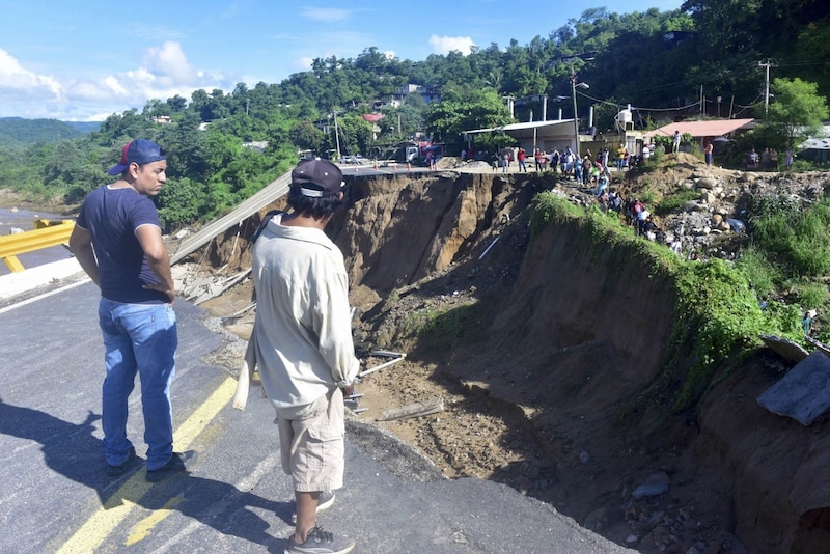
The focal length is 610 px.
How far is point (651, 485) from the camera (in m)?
5.387
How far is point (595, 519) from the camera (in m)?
5.299
